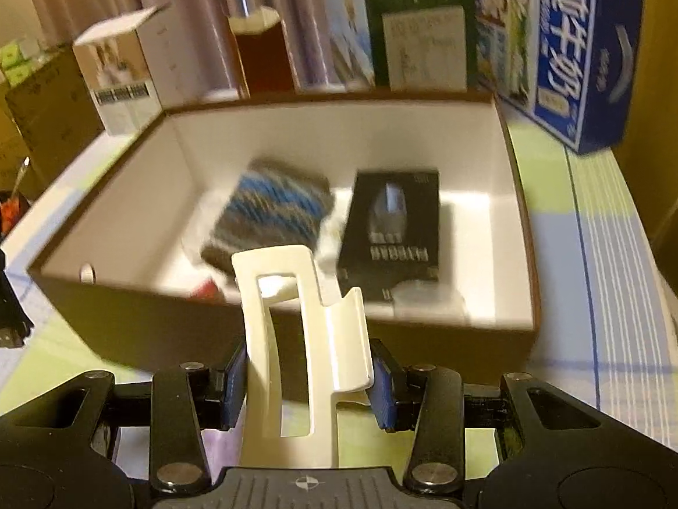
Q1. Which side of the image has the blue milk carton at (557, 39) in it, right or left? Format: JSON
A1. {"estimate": "right"}

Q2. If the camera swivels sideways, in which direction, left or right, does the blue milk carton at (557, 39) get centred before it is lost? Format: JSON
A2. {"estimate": "right"}

